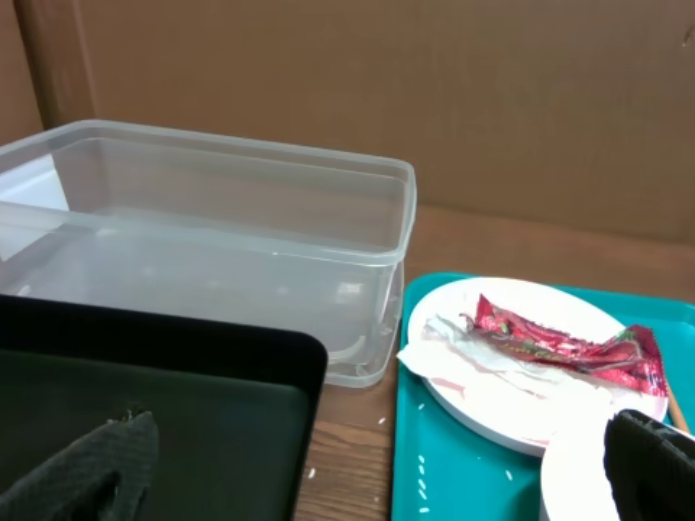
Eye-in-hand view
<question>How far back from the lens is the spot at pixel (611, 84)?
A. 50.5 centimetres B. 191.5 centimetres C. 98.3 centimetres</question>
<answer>A</answer>
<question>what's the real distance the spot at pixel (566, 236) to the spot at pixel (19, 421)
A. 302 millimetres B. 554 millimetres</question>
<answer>B</answer>
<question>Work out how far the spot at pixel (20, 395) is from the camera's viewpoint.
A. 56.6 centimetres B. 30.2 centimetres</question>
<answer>B</answer>
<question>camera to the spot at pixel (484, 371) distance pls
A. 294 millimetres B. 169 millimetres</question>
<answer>A</answer>
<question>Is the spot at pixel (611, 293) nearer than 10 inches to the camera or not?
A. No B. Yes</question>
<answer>A</answer>
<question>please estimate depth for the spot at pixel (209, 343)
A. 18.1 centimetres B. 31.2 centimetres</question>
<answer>B</answer>
